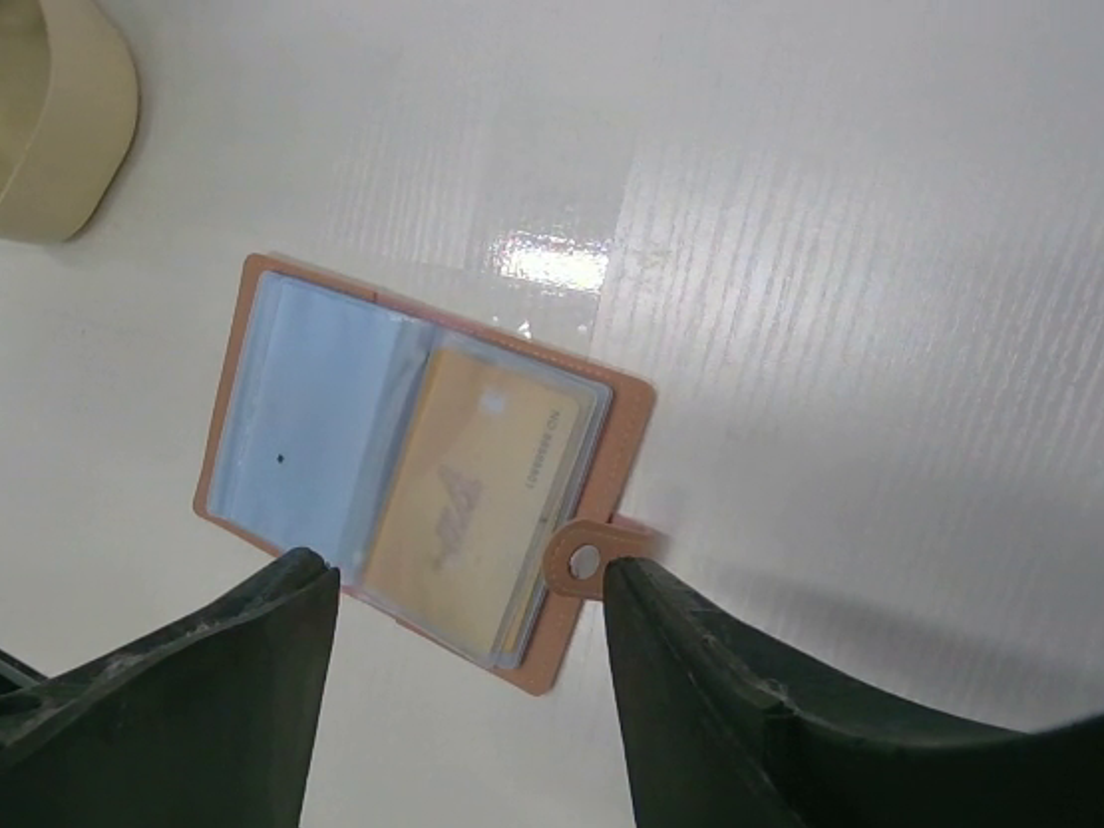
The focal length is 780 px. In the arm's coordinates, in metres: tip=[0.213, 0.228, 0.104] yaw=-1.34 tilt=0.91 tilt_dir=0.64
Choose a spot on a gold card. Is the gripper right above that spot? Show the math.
Gold card: at (468, 500)
Going straight down, the gripper lands at: (579, 531)
Gap right in the picture ≈ -0.047 m
Gap up in the picture ≈ 0.004 m
Picture right, in the arm's axes = (cos(yaw), sin(yaw)) = (cos(-1.34), sin(-1.34)) = (0.229, -0.973)
Picture up, in the arm's axes = (-sin(yaw), cos(yaw)) = (0.973, 0.229)
Move = gap right × picture right + gap up × picture up = -0.047 × (0.229, -0.973) + 0.004 × (0.973, 0.229) = (-0.007, 0.047) m
New position = tip + move = (0.213, 0.228) + (-0.007, 0.047) = (0.206, 0.275) m
Length of the move = √((-0.007)² + 0.047²) = 0.048 m
Lined up (within 0.02 m)? 0.048 ≥ 0.02, so no
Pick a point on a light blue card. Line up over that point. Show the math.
Light blue card: at (309, 409)
Going straight down, the gripper lands at: (579, 531)
Gap right in the picture ≈ -0.111 m
Gap up in the picture ≈ 0.033 m
Picture right, in the arm's axes = (cos(yaw), sin(yaw)) = (cos(-1.34), sin(-1.34)) = (0.229, -0.973)
Picture up, in the arm's axes = (-sin(yaw), cos(yaw)) = (0.973, 0.229)
Move = gap right × picture right + gap up × picture up = -0.111 × (0.229, -0.973) + 0.033 × (0.973, 0.229) = (0.007, 0.116) m
New position = tip + move = (0.213, 0.228) + (0.007, 0.116) = (0.220, 0.344) m
Length of the move = √(0.007² + 0.116²) = 0.116 m
Lined up before moving (within 0.02 m)? 0.116 ≥ 0.02, so no
